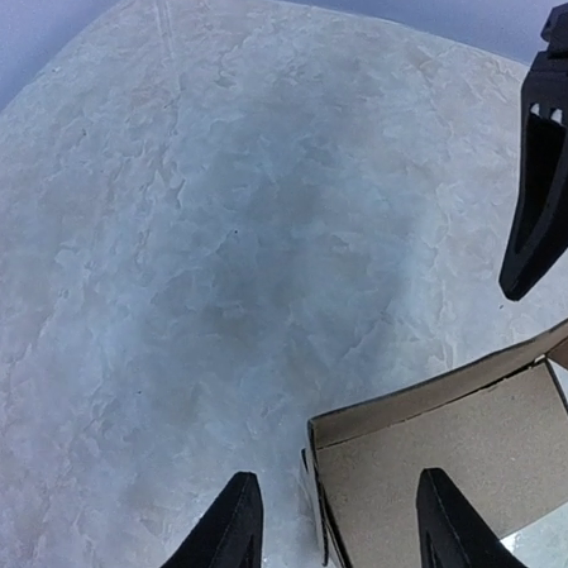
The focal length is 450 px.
Operator: tool tip to the cardboard at pixel (490, 421), distance please
[centimeters] Tell me briefly.
Robot: About 8.8 cm from the cardboard at pixel (490, 421).
